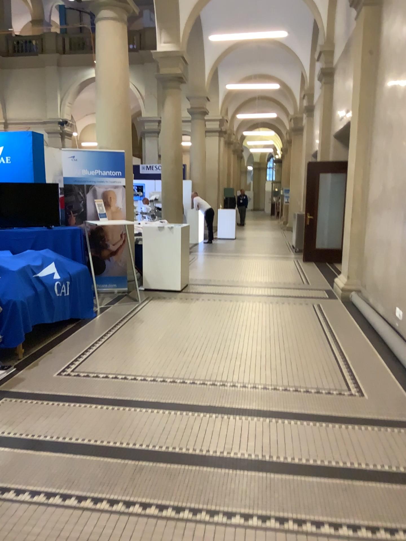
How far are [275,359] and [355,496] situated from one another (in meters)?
1.88

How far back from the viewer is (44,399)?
3186 mm

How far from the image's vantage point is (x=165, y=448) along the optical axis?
2.64 metres

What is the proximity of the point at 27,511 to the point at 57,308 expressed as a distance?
8.45 feet

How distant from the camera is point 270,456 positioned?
2.56 meters

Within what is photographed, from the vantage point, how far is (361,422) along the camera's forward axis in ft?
9.72

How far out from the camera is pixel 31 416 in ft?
9.68

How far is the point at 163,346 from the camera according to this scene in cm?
438

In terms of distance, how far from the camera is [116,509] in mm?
2102

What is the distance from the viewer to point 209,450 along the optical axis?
2.62 metres

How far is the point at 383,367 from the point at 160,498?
2.52 meters

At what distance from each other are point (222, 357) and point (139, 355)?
0.76 metres

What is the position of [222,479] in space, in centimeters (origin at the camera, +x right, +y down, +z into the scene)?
(10, 113, 234)

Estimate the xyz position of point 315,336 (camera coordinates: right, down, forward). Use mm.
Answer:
(1190, 754, 4723)

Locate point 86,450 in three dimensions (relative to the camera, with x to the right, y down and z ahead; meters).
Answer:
(-0.67, 1.07, 2.59)

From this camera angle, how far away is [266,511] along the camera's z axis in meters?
2.10

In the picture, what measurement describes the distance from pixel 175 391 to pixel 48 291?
1741 millimetres
